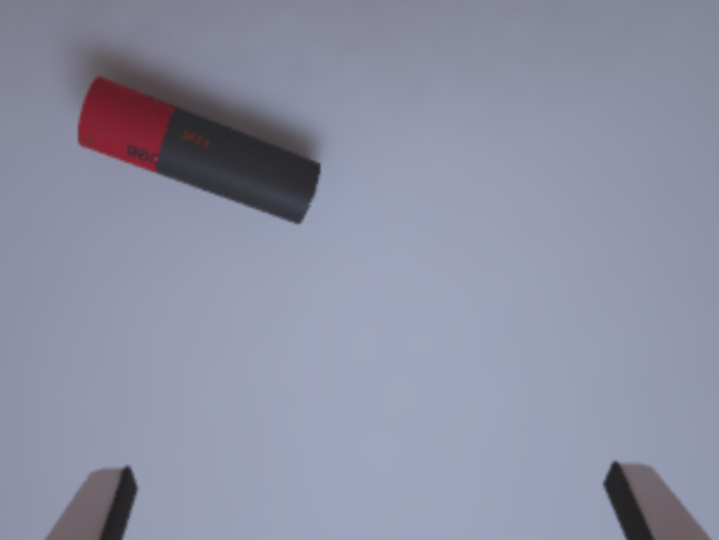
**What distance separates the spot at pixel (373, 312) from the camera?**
Its depth is about 23.7cm.

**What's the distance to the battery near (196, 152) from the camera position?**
The camera is 17.7cm from the battery near (196, 152).

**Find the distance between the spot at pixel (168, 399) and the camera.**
26.1cm.

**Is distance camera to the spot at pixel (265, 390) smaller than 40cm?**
Yes

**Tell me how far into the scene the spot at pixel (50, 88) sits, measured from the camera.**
It's about 18.5cm away.

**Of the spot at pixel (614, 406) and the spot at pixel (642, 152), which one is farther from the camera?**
The spot at pixel (614, 406).

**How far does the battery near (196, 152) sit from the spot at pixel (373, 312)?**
It comes to 9.6cm.

